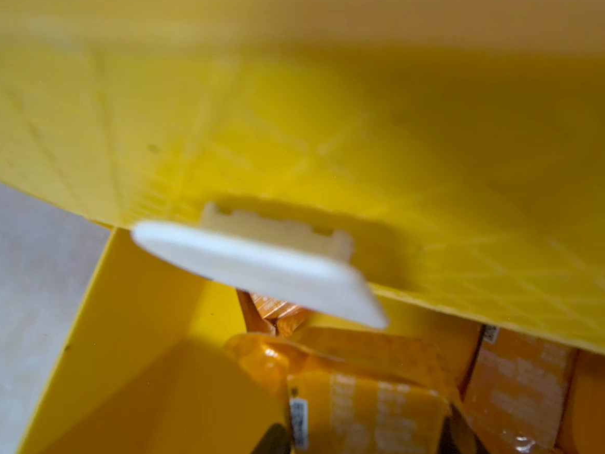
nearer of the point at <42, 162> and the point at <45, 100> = the point at <45, 100>
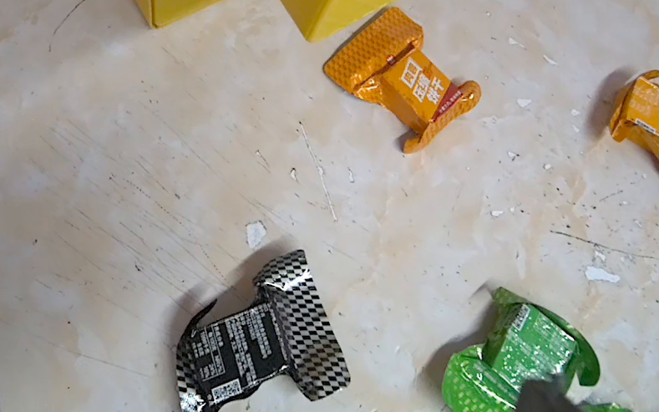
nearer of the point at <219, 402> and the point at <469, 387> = the point at <219, 402>
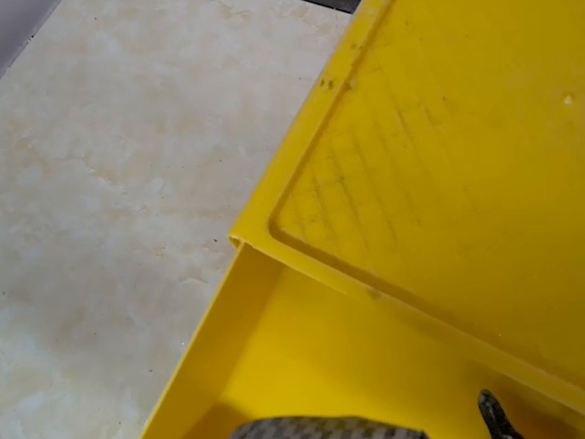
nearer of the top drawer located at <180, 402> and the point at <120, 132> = the top drawer located at <180, 402>
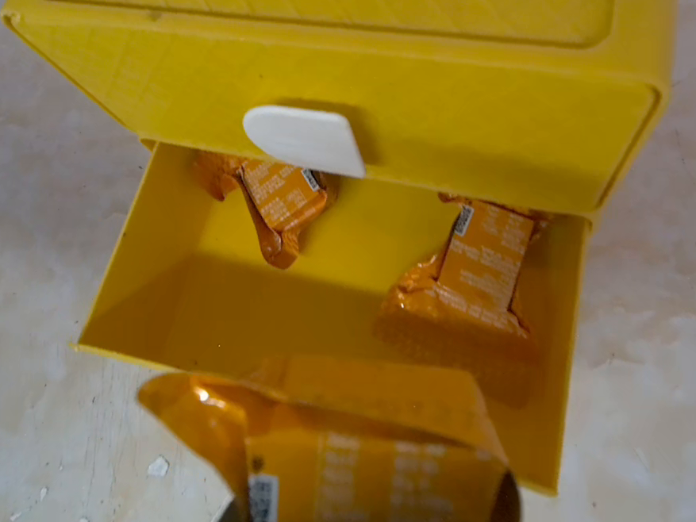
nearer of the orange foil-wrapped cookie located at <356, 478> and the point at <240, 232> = the orange foil-wrapped cookie located at <356, 478>
